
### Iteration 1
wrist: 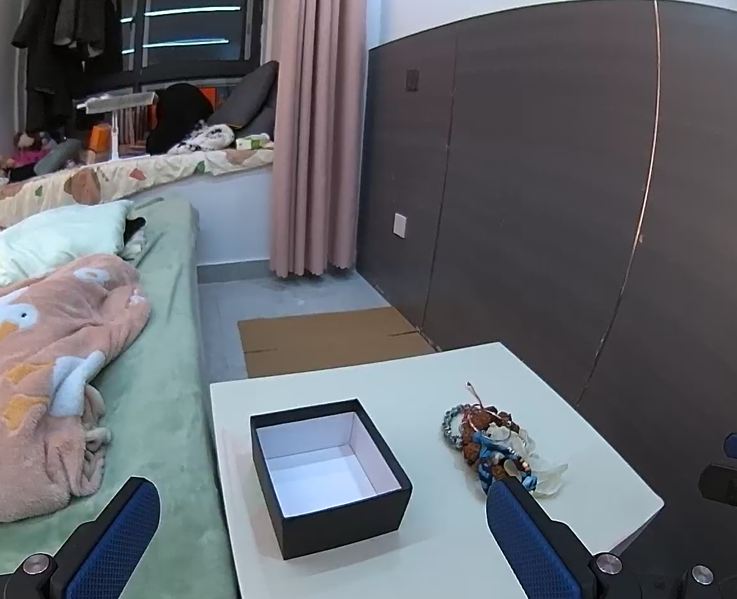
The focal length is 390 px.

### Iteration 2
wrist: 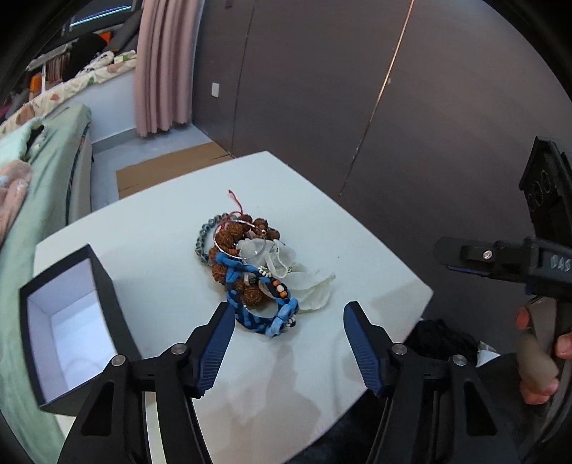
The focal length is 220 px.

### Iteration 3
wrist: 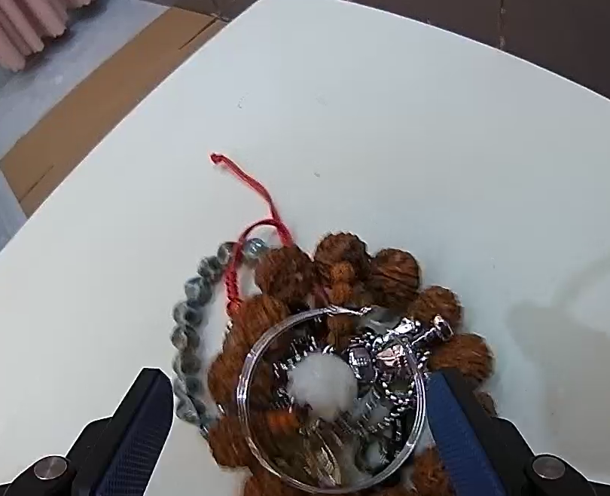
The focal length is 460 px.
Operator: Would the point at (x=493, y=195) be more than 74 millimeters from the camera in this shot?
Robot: Yes
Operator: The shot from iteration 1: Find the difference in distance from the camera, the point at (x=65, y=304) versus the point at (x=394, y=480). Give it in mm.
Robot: About 195 millimeters
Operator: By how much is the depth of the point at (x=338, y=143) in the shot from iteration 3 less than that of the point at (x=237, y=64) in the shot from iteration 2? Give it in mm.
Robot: 605 millimeters
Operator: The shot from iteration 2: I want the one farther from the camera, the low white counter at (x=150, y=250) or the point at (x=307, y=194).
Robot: The point at (x=307, y=194)
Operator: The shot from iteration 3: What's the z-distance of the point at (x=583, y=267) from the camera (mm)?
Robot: About 140 millimeters
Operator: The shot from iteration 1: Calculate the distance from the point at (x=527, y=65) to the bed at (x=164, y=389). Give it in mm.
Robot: About 1113 millimeters
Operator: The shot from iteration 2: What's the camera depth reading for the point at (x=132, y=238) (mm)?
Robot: About 215 millimeters
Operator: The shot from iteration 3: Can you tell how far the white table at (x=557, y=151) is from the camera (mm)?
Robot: About 163 millimeters
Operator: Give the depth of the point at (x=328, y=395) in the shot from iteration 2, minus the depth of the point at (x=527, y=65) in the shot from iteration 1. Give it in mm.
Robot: -712 millimeters
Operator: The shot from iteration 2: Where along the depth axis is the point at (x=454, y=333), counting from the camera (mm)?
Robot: About 467 millimeters
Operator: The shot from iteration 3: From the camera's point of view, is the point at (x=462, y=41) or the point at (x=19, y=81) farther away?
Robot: The point at (x=19, y=81)
